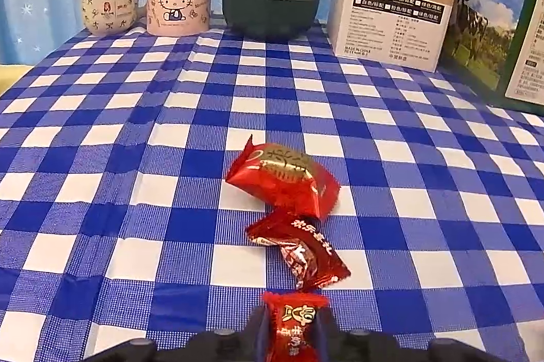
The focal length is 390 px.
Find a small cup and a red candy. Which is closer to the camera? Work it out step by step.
Small cup: at (111, 8), depth: about 39.9 cm
Red candy: at (274, 173), depth: about 21.0 cm
Depths: 21.0 < 39.9
Closer: red candy
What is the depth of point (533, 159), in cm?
31.4
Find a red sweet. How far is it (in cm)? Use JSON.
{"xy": [292, 351], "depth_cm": 14.7}
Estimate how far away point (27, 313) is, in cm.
15.3
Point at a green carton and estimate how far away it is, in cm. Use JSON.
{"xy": [526, 8], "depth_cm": 30.2}
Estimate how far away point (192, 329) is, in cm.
16.6
